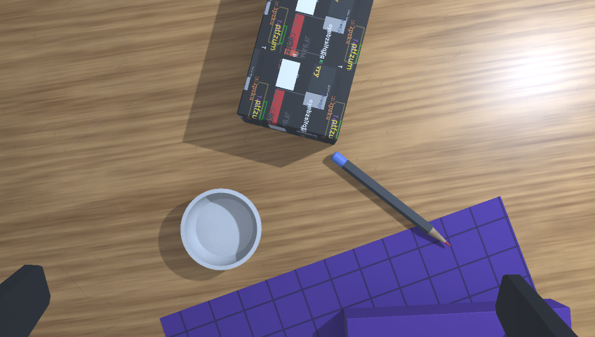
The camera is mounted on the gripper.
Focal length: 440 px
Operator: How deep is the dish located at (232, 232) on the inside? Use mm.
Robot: 14mm
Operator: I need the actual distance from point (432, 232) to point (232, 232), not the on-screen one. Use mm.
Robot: 156mm
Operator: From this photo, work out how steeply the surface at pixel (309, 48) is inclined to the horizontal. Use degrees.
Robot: 0°
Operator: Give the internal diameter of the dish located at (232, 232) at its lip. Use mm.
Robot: 56mm
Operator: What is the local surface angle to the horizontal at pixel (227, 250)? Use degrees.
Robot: 0°
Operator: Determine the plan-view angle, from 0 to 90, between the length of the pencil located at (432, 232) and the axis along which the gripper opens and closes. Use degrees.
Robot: 37°
